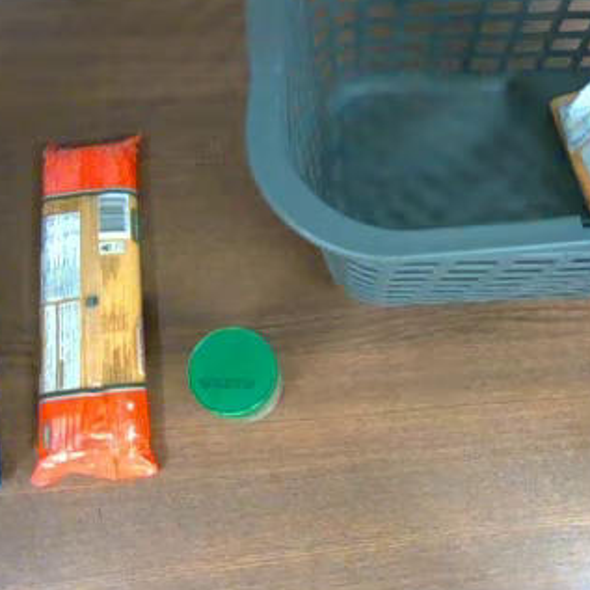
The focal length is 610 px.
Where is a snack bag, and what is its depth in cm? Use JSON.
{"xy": [93, 412], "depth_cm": 48.7}
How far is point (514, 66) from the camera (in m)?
0.580
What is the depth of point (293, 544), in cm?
48.7
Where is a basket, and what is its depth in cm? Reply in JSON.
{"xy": [429, 28], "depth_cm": 53.1}
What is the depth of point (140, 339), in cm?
51.2
